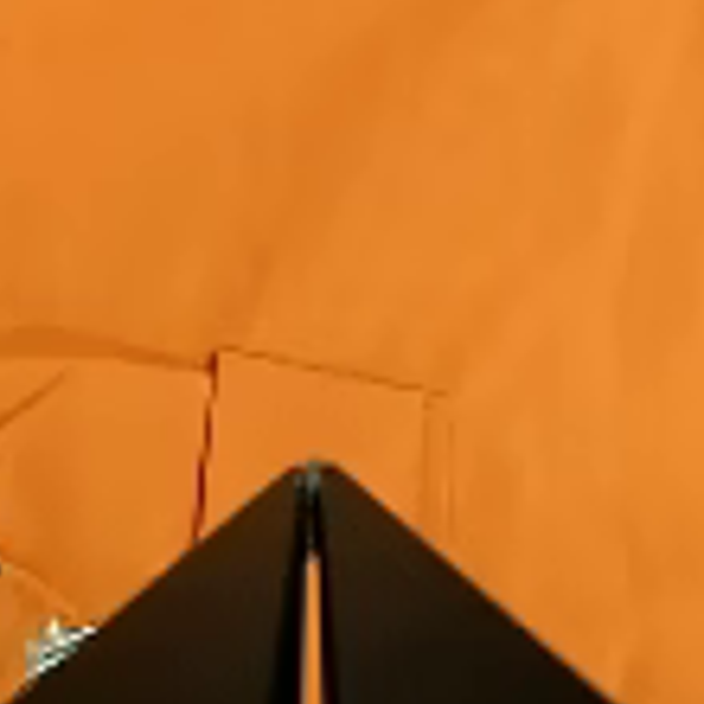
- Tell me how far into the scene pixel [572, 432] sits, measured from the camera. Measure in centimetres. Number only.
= 39.4
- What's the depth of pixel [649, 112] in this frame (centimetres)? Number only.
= 41.2
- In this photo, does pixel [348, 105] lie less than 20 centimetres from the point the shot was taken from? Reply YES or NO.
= NO.
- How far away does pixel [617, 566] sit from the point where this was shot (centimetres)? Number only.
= 40.2
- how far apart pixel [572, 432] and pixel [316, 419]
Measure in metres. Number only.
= 0.074
